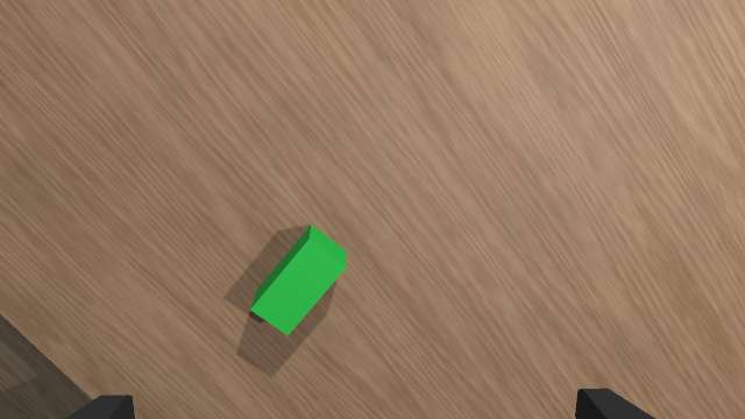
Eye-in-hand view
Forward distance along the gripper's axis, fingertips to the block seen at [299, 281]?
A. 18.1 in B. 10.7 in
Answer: B. 10.7 in
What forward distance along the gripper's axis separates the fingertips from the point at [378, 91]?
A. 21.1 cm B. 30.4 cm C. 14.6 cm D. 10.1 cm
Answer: B. 30.4 cm
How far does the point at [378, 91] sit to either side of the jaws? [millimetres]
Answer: 15 mm right.
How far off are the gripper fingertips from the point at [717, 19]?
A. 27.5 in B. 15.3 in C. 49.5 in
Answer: B. 15.3 in
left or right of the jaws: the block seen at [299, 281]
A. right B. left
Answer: B. left
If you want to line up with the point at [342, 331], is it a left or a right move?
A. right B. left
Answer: B. left
